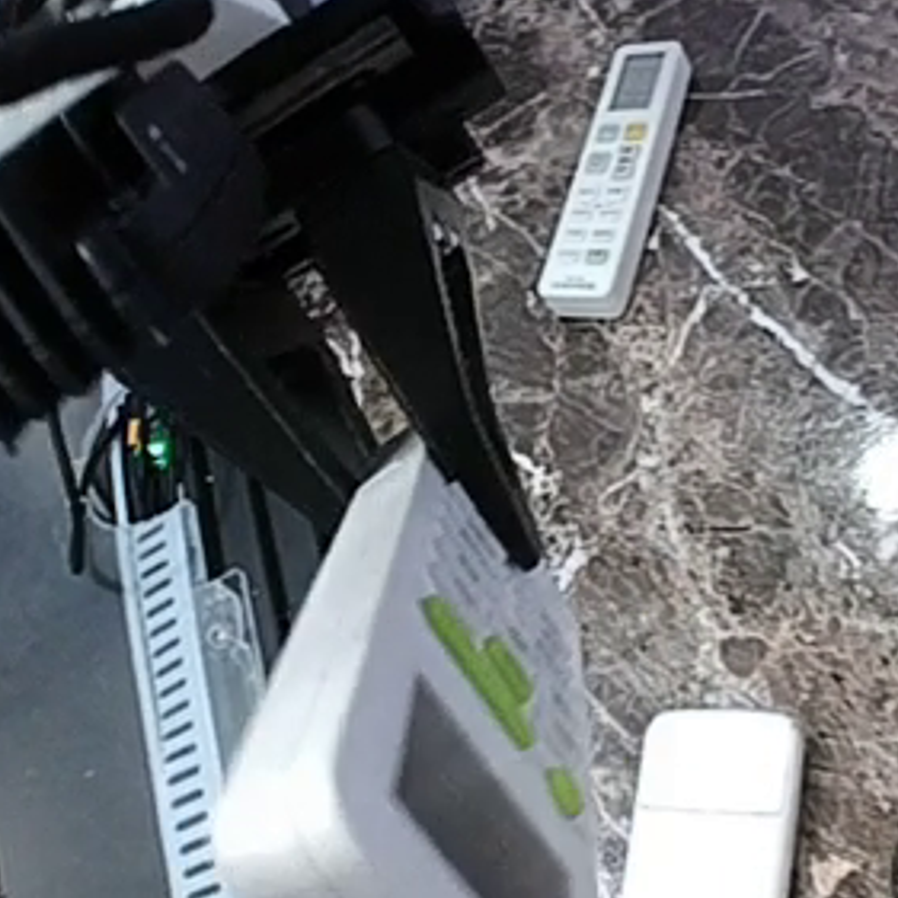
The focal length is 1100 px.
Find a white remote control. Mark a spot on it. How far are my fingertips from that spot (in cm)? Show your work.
Where the fingertips would meet: pixel (443, 861), depth ≈ 9.4 cm
White remote control: pixel (602, 238), depth ≈ 46.8 cm
Forward = object depth − fingertip depth = 46.8 − 9.4 = 37.4 cm
Right of the fingertips ≈ 7.0 cm
Down from the fingertips ≈ -8.1 cm
Straight-line distance = √(forward² + right² + down²) = √(37.4² + 7.0² + (-8.1)²) = 38.9 cm
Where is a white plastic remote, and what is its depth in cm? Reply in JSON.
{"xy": [720, 768], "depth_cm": 32.5}
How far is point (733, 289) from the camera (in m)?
0.45
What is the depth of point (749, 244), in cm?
45.3
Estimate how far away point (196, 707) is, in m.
0.45
